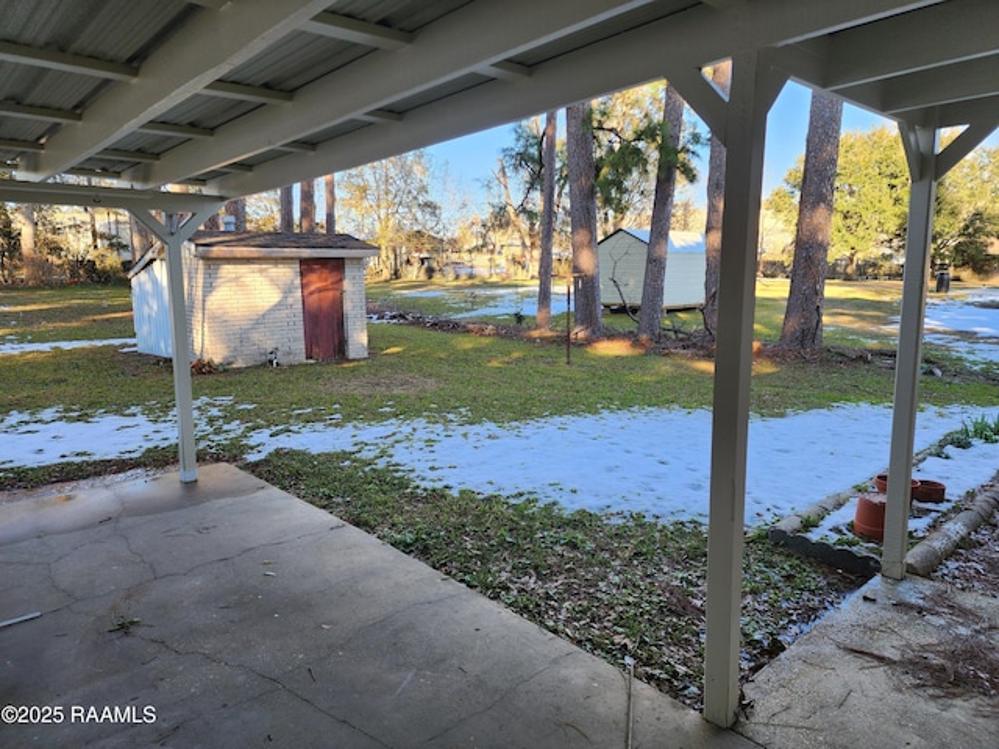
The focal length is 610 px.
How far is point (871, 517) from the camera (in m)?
4.062
